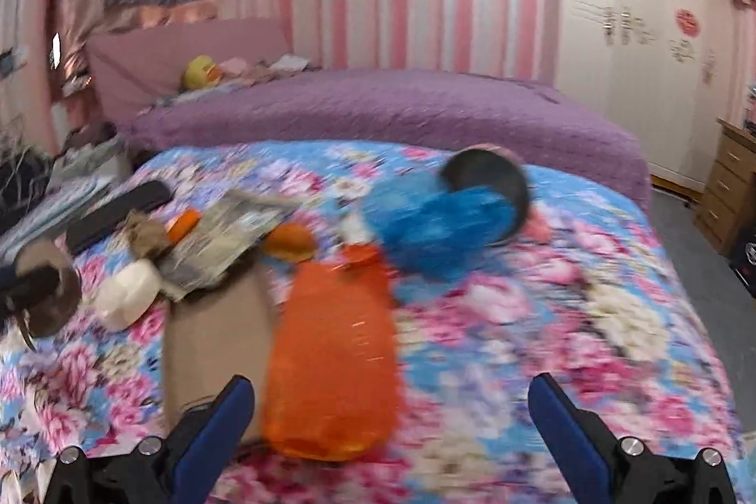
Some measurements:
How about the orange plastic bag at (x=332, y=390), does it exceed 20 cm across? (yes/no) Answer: no
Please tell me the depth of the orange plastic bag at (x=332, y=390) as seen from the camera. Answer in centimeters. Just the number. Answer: 14.3
